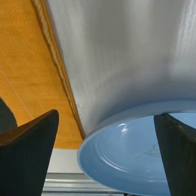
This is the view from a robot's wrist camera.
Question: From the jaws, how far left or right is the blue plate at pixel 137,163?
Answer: Just about 0.044 metres right.

